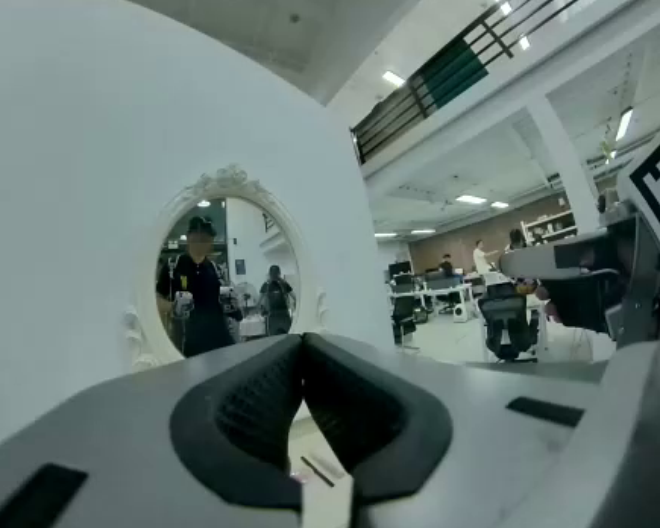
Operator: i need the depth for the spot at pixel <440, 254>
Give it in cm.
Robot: approx. 605.4 centimeters
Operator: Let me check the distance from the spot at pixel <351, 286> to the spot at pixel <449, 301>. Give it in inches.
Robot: approx. 231.0 inches
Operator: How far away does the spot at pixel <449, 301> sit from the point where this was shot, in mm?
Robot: approx. 5890 millimeters
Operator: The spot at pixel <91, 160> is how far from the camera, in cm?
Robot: approx. 42.6 centimeters
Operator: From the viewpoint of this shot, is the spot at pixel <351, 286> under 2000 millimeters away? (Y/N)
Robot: Y
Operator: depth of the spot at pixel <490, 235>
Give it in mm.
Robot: approx. 5689 millimeters
